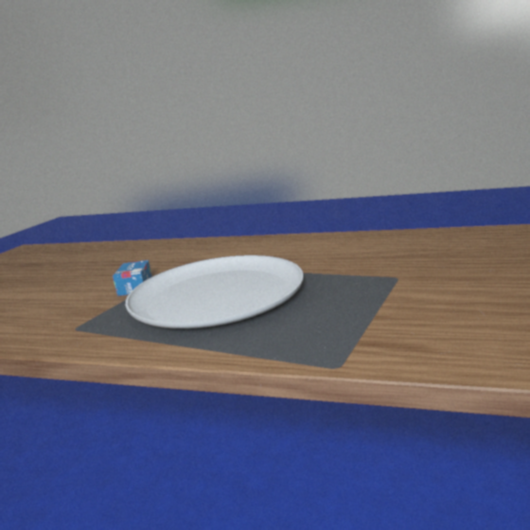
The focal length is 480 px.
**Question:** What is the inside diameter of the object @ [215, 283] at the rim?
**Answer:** around 10.5 inches

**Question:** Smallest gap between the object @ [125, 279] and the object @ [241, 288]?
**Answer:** around 0.4 inches

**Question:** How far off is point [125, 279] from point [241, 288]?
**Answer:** around 8.1 inches

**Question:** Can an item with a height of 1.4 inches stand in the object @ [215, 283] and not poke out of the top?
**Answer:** no

